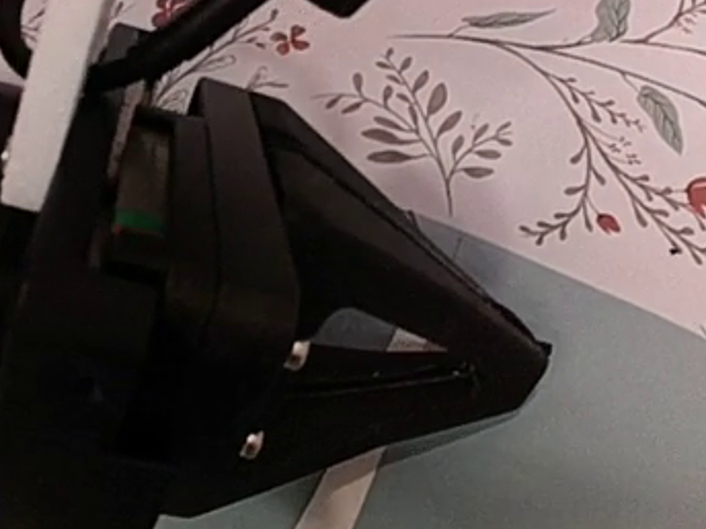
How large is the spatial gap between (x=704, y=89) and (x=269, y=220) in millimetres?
161

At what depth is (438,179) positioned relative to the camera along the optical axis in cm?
18.0

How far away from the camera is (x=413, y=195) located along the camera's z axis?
179mm

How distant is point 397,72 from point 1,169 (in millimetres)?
133

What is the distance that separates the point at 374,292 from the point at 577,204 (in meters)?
0.088

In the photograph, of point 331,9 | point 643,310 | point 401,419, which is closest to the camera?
point 331,9

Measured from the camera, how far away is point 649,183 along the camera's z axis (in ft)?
0.572

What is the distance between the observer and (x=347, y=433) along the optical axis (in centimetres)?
12.8

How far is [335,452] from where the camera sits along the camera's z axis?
5.07 inches

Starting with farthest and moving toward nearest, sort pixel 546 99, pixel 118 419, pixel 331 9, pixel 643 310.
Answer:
pixel 546 99, pixel 643 310, pixel 331 9, pixel 118 419

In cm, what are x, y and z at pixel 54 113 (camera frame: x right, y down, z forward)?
(-3.3, -1.7, 7.1)

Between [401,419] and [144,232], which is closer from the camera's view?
[144,232]

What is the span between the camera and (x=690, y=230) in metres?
0.167

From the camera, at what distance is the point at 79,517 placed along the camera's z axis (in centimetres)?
7.3

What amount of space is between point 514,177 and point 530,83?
3.2 centimetres

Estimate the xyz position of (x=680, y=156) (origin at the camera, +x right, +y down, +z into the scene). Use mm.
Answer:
(90, -28, 177)

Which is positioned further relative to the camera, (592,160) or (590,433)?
(592,160)

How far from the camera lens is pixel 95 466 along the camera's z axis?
0.225ft

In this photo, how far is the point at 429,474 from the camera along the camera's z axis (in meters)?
0.148

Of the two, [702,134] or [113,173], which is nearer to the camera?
[113,173]

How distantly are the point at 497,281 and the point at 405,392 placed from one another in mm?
47

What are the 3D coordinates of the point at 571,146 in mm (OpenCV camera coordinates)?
(59, -31, 181)

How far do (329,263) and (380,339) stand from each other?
0.067 meters
